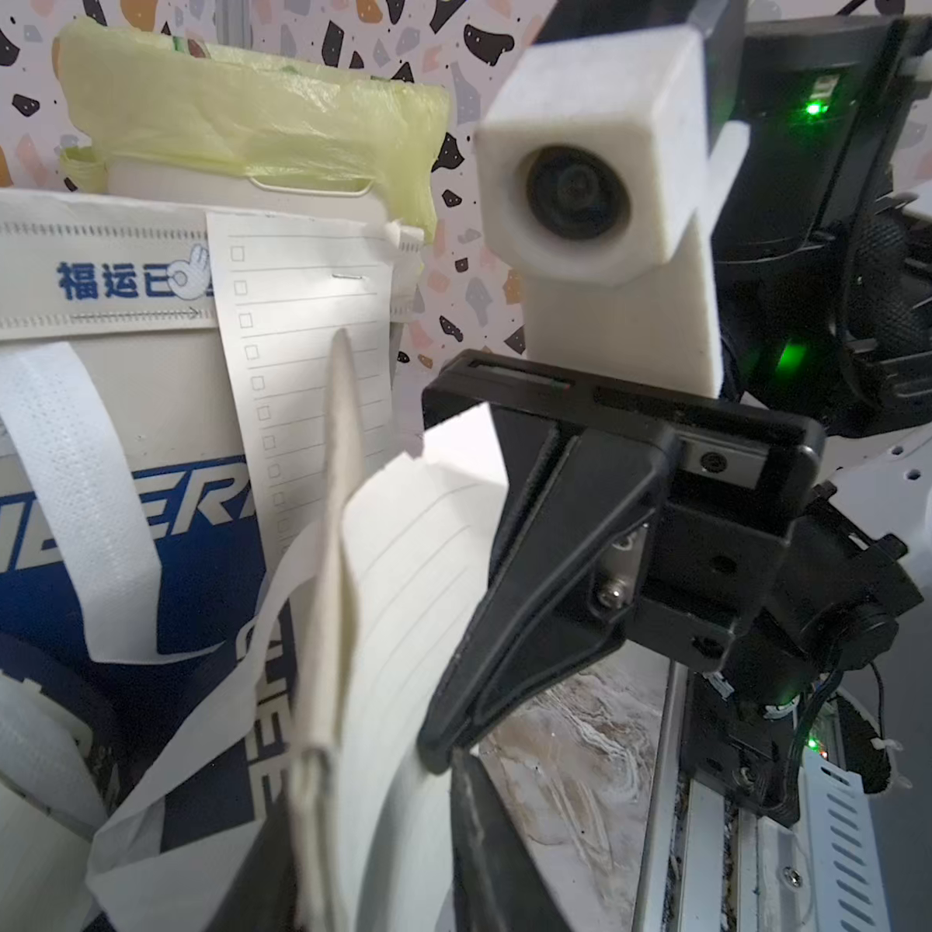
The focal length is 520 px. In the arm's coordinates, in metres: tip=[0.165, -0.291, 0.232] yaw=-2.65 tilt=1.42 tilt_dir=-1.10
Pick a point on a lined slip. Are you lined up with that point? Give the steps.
Lined slip: pixel (300, 269)
Where the gripper would land if it went straight down: (393, 781)
Offset right in the image: about -0.039 m
Offset up in the image: about 0.140 m
Image right, in the arm's axes = (cos(yaw), sin(yaw)) = (cos(-2.65), sin(-2.65)) = (-0.882, -0.472)
Image up, in the arm's axes = (-sin(yaw), cos(yaw)) = (0.472, -0.882)
Move = offset right * image right + offset up * image up = -0.039 * (-0.882, -0.472) + 0.140 * (0.472, -0.882) = (0.100, -0.105) m
Goal = tip + move = (0.165, -0.291) + (0.100, -0.105) = (0.265, -0.396) m
Distance to move = sqrt(0.100^2 + (-0.105)^2) = 0.145 m
Lined up (within 0.02 m)? 0.145 >= 0.02, so no
